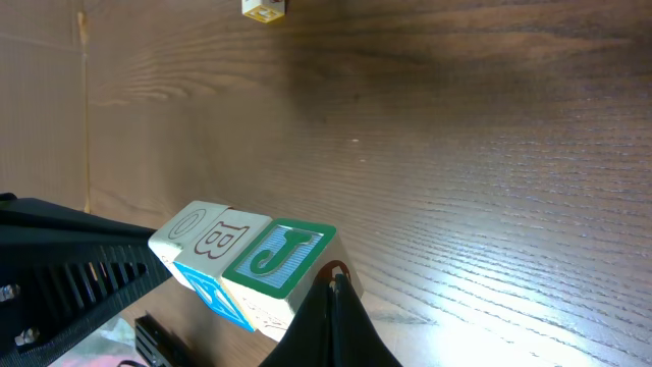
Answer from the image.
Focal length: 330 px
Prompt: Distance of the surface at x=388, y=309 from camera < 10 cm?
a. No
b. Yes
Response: a.

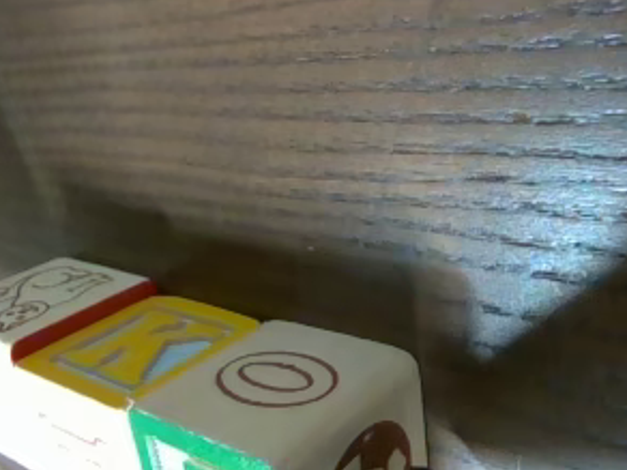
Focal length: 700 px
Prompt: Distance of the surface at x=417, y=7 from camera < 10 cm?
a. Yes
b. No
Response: a.

